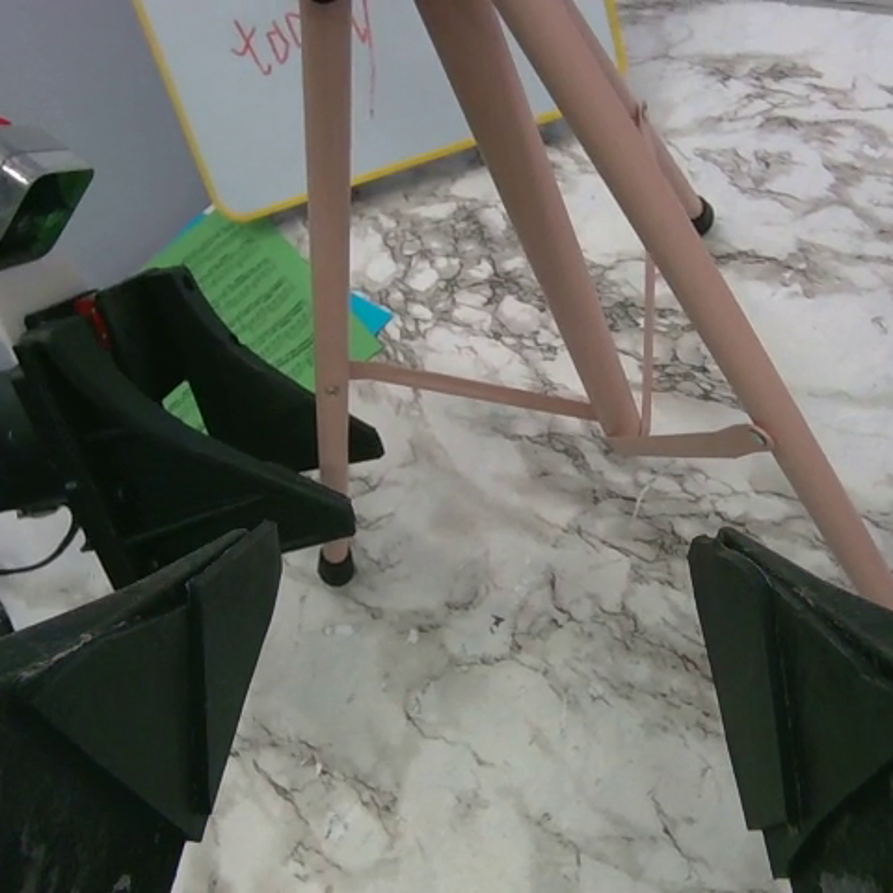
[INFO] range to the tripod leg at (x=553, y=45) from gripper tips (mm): 111
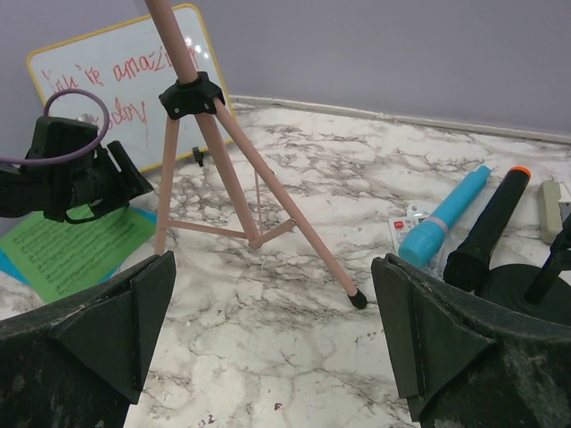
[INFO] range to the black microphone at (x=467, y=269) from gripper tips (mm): 354
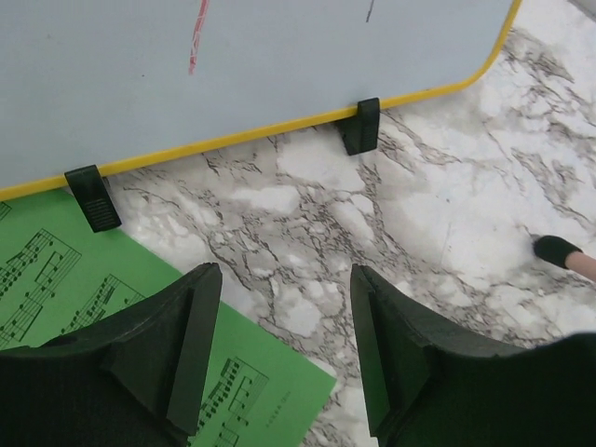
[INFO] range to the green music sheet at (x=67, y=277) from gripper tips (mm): 116
